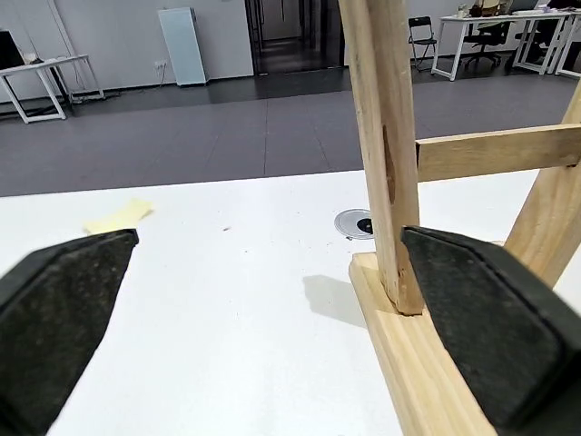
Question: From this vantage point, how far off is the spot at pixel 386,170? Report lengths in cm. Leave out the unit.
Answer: 17.5

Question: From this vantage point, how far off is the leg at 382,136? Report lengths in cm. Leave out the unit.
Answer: 16.6

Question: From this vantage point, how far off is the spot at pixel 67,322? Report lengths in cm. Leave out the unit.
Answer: 6.6

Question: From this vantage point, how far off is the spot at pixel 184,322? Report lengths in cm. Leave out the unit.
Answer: 24.6

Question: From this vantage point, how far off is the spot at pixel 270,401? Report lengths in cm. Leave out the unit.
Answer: 19.1

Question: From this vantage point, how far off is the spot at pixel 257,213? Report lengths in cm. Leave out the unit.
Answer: 38.8

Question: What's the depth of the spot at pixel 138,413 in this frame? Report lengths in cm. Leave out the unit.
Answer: 18.8

